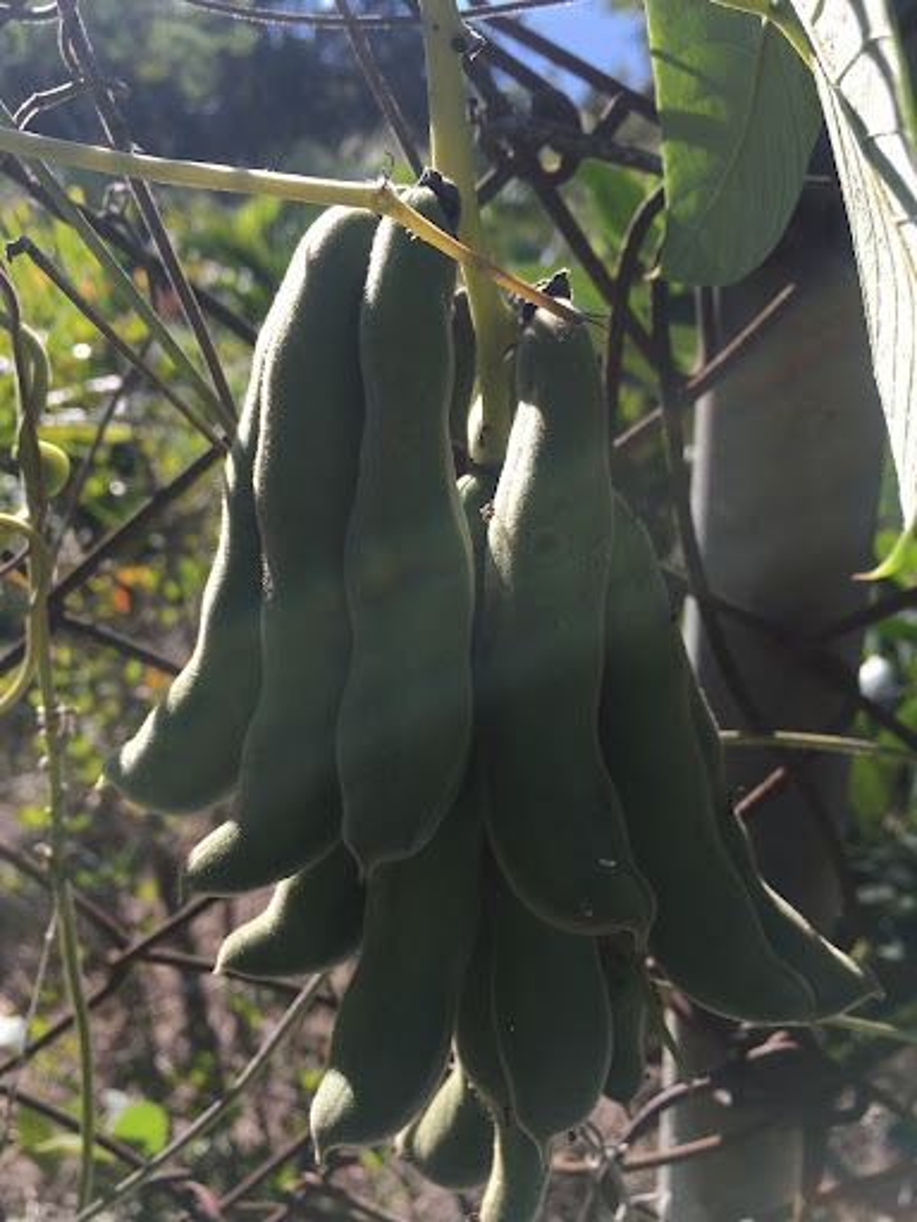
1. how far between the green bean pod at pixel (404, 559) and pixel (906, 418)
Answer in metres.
roughly 0.082 metres
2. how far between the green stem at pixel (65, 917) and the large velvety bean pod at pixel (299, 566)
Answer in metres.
roughly 0.153 metres
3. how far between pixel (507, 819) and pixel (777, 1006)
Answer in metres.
roughly 0.055 metres
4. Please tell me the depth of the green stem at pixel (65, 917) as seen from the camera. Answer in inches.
Approximately 15.5 inches.
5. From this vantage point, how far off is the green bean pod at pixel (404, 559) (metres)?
Estimated at 0.270 metres.
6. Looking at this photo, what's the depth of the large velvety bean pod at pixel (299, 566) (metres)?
About 0.280 metres.
